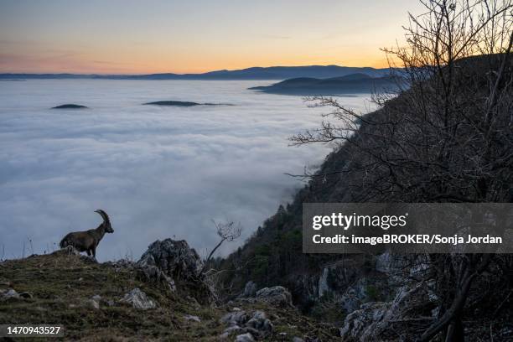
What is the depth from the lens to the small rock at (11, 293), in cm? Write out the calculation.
Opposite edges: (1, 294), (19, 294)
Actual span across the line of sight ≈ 34.2 cm
Span in pixels = 19 - 1 = 18 px
Focal length ≈ 360 px
Depth = focal length · actual span / span in pixels = 360 · 34.2 / 18 = 684.0 cm
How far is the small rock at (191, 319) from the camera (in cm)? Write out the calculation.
Opposite edges: (184, 317), (200, 319)
Actual span across the line of sight ≈ 35.0 cm
Span in pixels = √((200 - 184)² + (319 - 317)²) = 16 px
Depth = focal length · actual span / span in pixels = 360 · 35.0 / 16 = 787.5 cm
